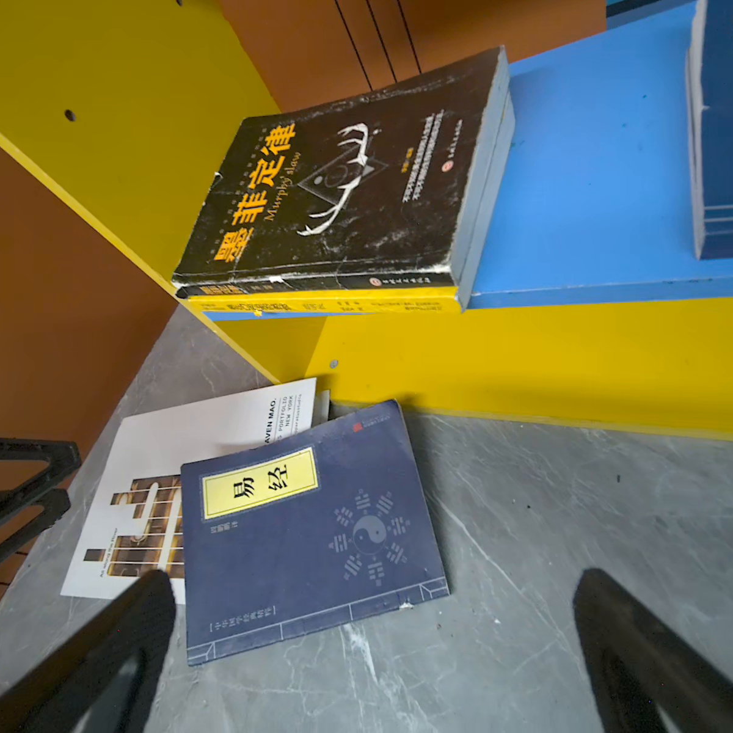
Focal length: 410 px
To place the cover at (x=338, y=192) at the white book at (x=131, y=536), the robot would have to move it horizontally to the left in the image.
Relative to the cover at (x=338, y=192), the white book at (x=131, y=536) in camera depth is farther.
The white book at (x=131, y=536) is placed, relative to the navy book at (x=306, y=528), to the left in this shot.
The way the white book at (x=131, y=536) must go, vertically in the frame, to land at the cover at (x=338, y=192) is up.
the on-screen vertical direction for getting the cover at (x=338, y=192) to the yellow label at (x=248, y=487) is down
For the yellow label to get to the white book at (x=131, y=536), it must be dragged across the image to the left.
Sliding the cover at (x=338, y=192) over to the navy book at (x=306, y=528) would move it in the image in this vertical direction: down.
